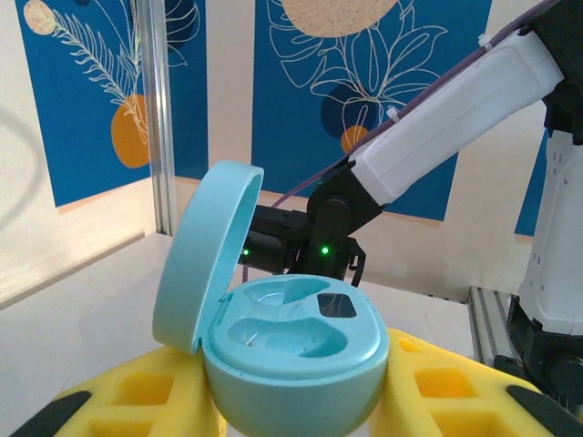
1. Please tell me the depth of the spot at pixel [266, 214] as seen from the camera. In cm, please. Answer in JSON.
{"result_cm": 39.0}
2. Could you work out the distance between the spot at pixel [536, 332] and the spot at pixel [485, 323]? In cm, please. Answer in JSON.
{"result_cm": 26.4}
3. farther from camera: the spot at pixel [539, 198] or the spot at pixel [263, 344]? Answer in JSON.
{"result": "spot at pixel [539, 198]"}
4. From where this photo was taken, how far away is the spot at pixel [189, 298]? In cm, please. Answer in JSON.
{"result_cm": 6.7}
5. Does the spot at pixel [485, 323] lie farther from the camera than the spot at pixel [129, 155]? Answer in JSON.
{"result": false}
